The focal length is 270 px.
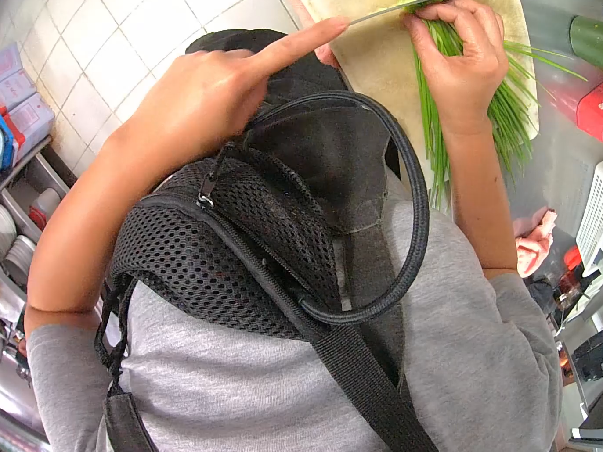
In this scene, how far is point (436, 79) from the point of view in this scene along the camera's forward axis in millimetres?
185

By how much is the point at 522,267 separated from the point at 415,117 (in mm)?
430

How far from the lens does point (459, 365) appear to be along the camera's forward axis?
0.125 meters

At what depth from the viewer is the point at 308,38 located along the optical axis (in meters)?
0.148

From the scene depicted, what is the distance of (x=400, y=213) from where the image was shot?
0.567 ft

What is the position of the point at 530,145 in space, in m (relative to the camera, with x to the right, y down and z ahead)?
(0.316, -0.116, 0.264)

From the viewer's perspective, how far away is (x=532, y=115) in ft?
0.760

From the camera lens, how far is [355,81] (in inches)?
8.90

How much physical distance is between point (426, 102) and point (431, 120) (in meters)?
0.023

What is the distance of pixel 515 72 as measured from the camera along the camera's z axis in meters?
0.197

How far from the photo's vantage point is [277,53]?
146mm

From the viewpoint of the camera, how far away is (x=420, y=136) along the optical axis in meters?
0.267

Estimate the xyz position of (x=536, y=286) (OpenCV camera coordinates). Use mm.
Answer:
(660, 177, 539)

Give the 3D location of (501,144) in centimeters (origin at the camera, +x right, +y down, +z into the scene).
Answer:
(25.3, -10.7, 26.6)

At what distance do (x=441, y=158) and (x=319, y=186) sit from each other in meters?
0.164
